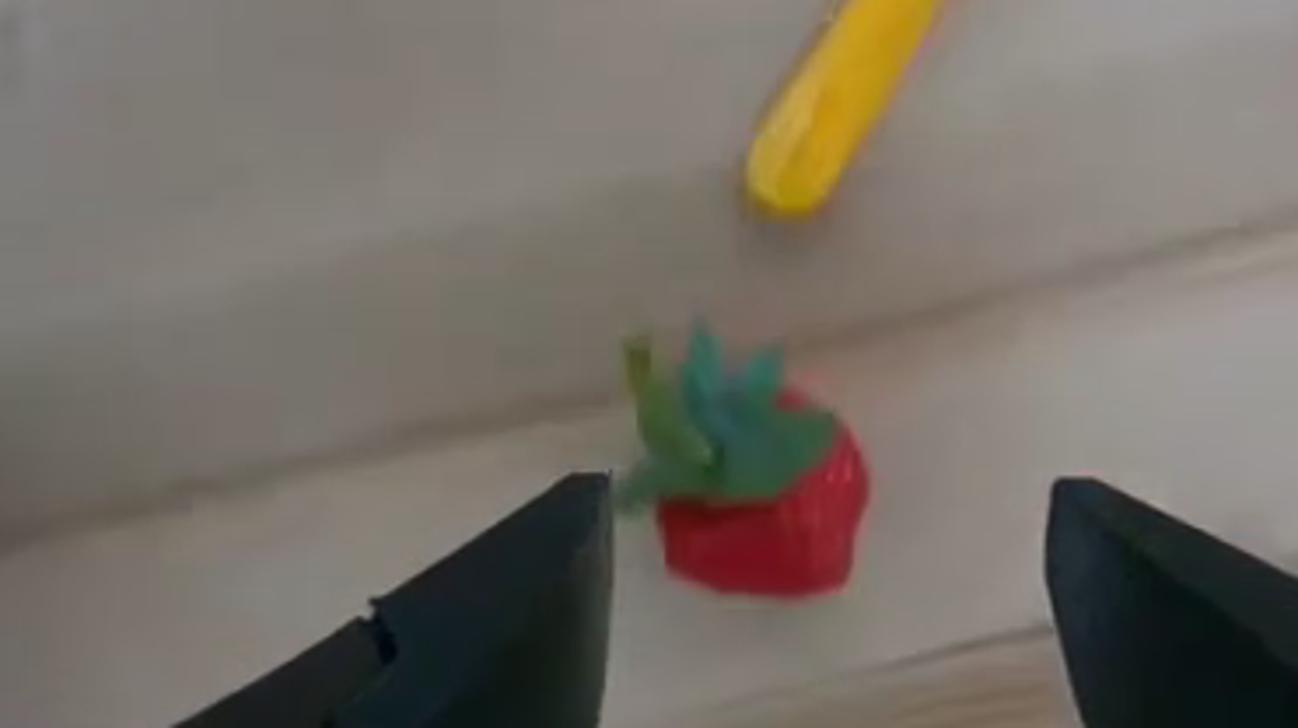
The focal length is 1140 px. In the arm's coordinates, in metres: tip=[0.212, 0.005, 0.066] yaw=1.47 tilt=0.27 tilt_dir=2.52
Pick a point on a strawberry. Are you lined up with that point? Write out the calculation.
Strawberry: pixel (750, 488)
Where the gripper would land: (743, 409)
Error right in the picture ≈ 0.000 m
Error up in the picture ≈ -0.011 m
Picture right, in the arm's axes = (cos(yaw), sin(yaw)) = (cos(1.47), sin(1.47)) = (0.101, 0.995)
Picture up, in the arm's axes = (-sin(yaw), cos(yaw)) = (-0.995, 0.101)
Move = error right × picture right + error up × picture up = 0.000 × (0.101, 0.995) + (-0.011) × (-0.995, 0.101) = (0.011, -0.001) m
Target = tip + move = (0.212, 0.005) + (0.011, -0.001) = (0.223, 0.004) m
Length of the move = √(0.011² + (-0.001)²) = 0.011 m
Lined up (within 0.02 m)? 0.011 < 0.02, so yes
